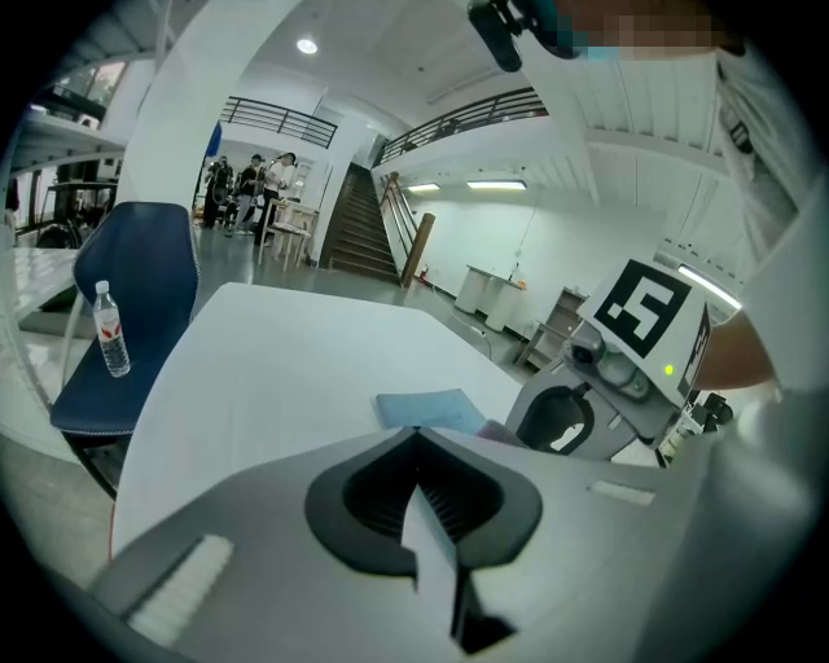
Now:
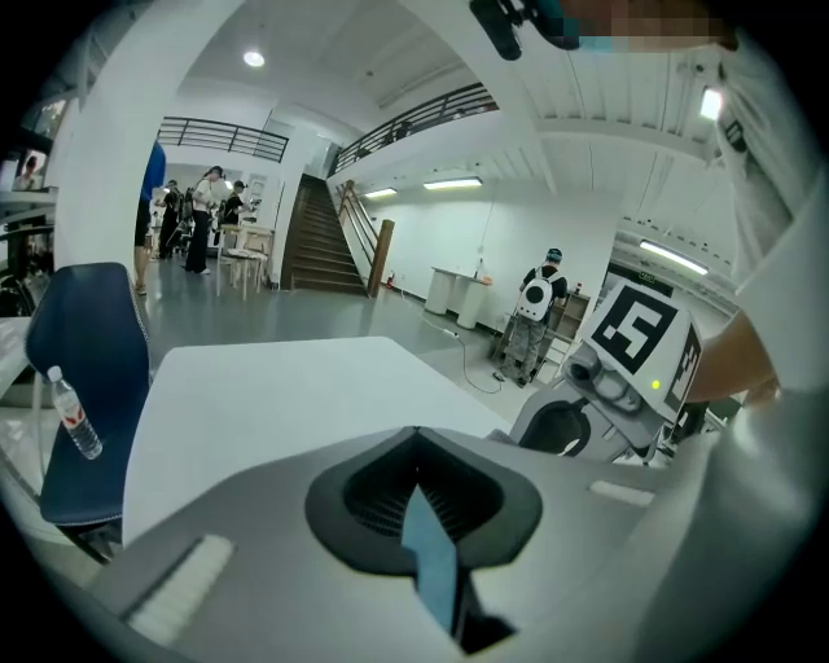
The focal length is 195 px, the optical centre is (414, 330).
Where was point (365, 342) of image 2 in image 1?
[406, 311]
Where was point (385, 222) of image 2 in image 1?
[426, 215]
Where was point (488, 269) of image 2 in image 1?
[524, 274]
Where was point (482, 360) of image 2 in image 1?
[506, 364]
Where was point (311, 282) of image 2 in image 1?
[348, 265]
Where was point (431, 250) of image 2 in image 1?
[469, 249]
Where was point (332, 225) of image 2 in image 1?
[373, 214]
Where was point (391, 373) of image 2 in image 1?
[430, 338]
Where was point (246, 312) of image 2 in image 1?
[285, 283]
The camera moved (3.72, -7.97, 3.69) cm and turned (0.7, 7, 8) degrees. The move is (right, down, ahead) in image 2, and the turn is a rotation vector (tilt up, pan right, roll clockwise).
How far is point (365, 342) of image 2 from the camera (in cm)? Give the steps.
Match in image 1: (406, 311)
Lens distortion: small
With the camera's turn undone = (406, 311) rotated by (-0.7, -7, -8) degrees = (380, 316)
Shift in y = 316 - 342 = -26 px
Pixels from centre = 316 - 330 = -14 px
Depth = (focal length × move down - pixels from centre × move ahead) / shift = (195 × (-7.97) - (-14) × 3.69) / (-26) = (-1554.15 - (-51.66)) / (-26) = -1502.49 / (-26) = 57.8 cm
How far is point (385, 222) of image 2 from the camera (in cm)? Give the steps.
Match in image 1: (426, 215)
Lens distortion: too large to triangulate
Depth ≈ 269.7 cm
